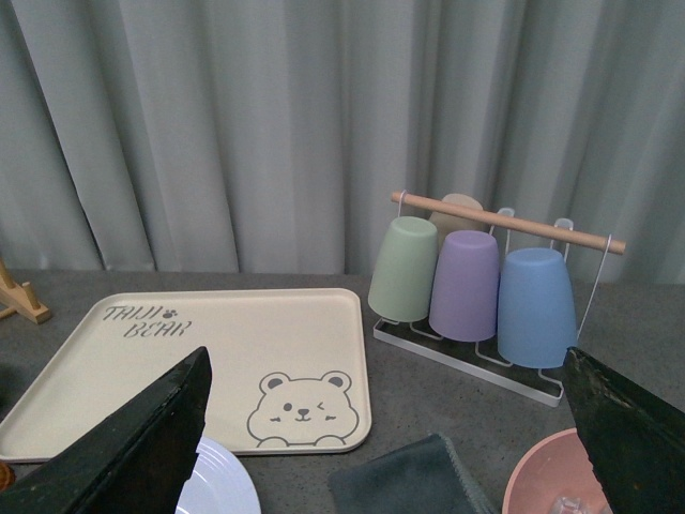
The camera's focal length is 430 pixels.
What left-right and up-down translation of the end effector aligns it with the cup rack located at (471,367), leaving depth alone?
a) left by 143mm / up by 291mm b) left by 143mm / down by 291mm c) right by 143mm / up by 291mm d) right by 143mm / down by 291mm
d
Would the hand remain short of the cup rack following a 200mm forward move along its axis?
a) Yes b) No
a
